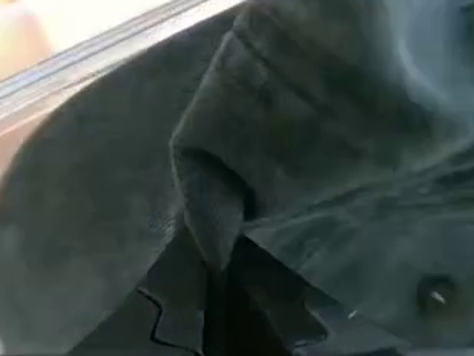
- What's farther from the viewpoint: pixel (x=451, y=212) or pixel (x=183, y=277)?
= pixel (x=451, y=212)
- How far is pixel (x=222, y=262) beyond pixel (x=94, y=346) as seen from the camera? (Unit: m) Number only.
= 0.032
- From where this photo was taken, how far away is pixel (x=343, y=155)? (Unit: m) Number only.
= 0.108
- What's the camera depth reading for pixel (x=253, y=151)? (Unit: m) Number only.
= 0.106
- distance from camera to pixel (x=188, y=214)? (Unit: m) Number only.
= 0.100
- How far would I have to move to get from pixel (x=343, y=155) to pixel (x=451, y=212) in a straight line? (Unit: m) Number only.
= 0.066
- How much is the distance from pixel (x=188, y=214) to pixel (x=183, y=277)? (Unit: m) Number only.
= 0.022
